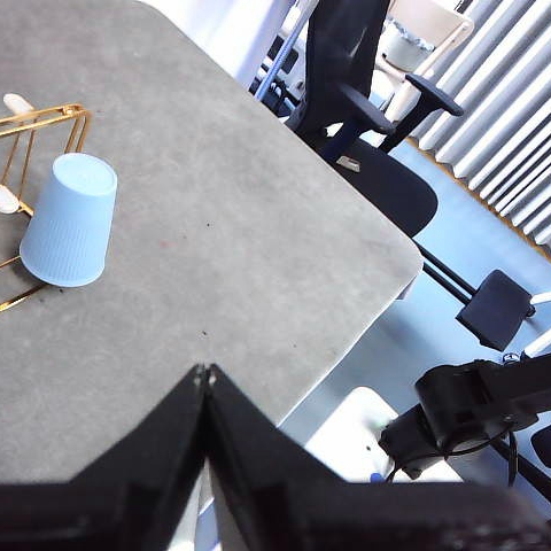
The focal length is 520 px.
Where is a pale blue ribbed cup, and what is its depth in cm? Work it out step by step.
Location: (64, 241)
Edges: (51, 282), (100, 160)
Size in the image = sqrt((100 - 51)^2 + (282 - 160)^2) = 131 px
True size ≈ 12.8 cm
Distance from the camera = focal length * true size / size in the image = 520 * 12.8 / 131 = 50.8 cm
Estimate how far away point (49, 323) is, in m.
0.519
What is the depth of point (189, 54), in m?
1.016
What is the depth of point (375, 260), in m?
0.847
